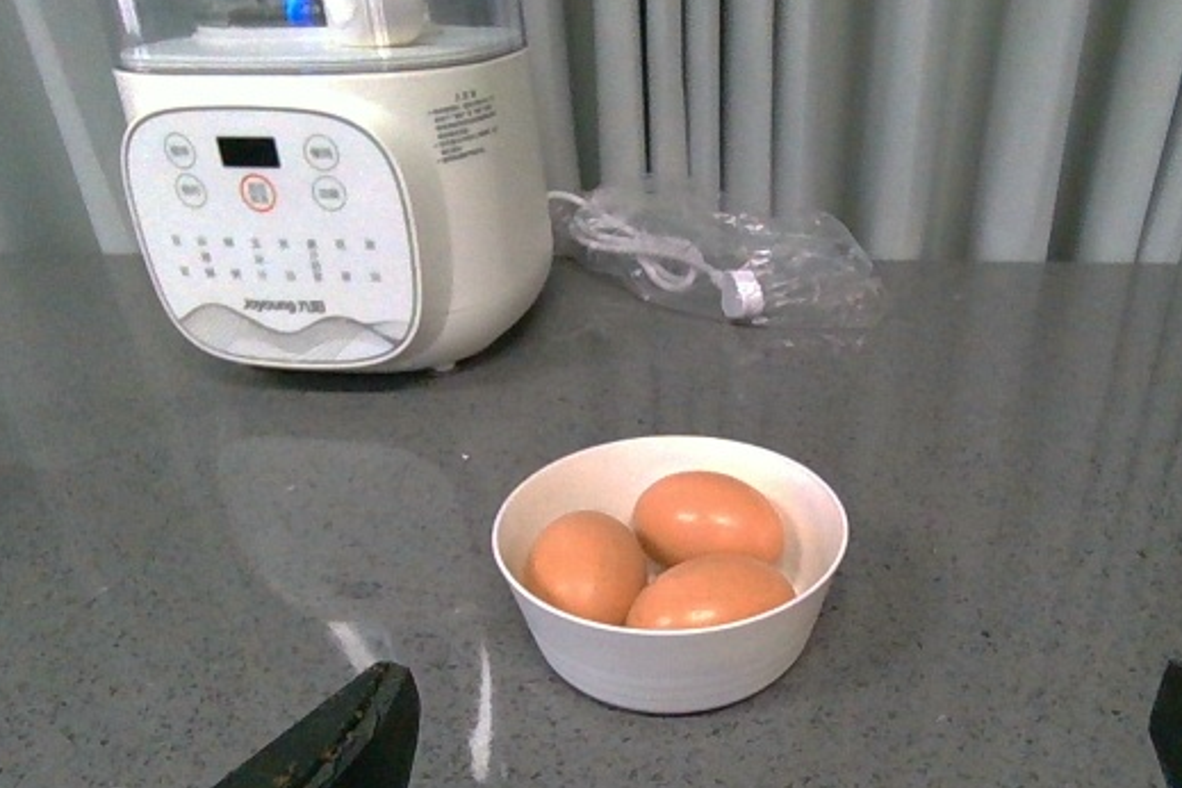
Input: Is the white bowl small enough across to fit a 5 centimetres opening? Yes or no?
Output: No.
